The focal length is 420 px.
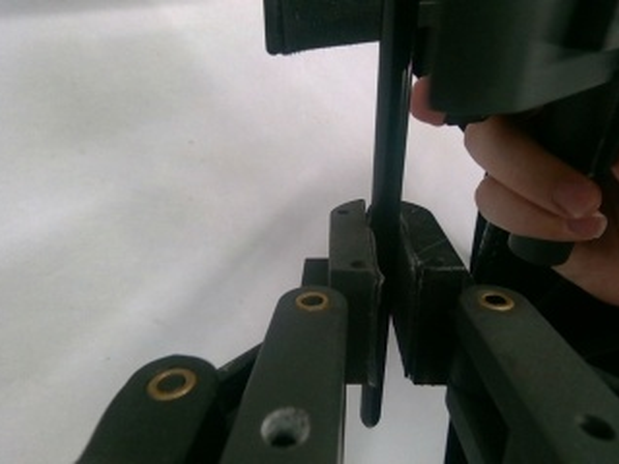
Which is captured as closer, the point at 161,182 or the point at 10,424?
the point at 10,424

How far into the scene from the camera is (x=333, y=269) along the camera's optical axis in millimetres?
81

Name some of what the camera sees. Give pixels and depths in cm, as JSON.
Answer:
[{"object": "brush", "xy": [389, 145], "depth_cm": 8.8}]

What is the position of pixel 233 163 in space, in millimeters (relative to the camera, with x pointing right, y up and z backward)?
(-37, 33, -204)

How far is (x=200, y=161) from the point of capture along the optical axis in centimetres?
19.2

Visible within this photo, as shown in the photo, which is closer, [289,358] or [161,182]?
[289,358]

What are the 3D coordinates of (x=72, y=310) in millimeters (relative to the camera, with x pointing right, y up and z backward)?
(-71, -24, -129)

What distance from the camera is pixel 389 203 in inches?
3.65

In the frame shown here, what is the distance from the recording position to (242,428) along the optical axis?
0.049 metres

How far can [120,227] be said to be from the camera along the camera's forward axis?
0.152 metres

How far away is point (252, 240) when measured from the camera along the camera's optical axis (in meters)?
0.188

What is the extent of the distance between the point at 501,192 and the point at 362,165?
133mm

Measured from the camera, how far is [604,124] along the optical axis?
127mm

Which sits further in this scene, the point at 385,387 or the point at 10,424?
the point at 385,387

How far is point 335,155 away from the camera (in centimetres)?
26.8

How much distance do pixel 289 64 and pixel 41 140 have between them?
0.587 ft

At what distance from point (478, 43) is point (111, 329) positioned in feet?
0.417

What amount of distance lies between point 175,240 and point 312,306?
104 mm
